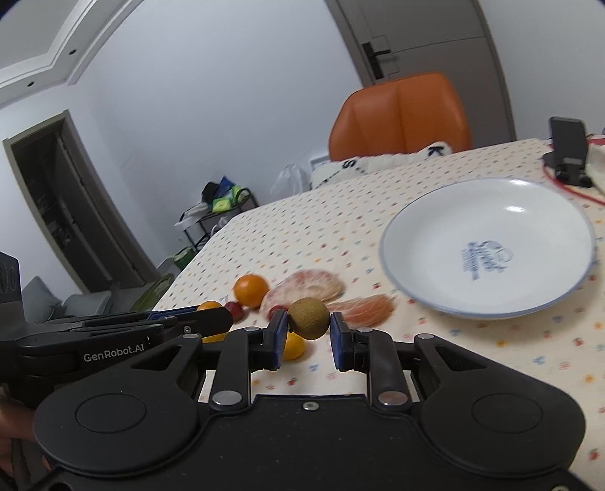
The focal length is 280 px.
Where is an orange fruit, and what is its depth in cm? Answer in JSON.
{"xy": [250, 289], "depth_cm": 30.5}
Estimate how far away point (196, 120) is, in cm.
178.9
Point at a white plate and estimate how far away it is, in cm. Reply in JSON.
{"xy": [482, 247], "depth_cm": 24.2}
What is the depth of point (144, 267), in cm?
253.9
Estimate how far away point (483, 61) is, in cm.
113.9
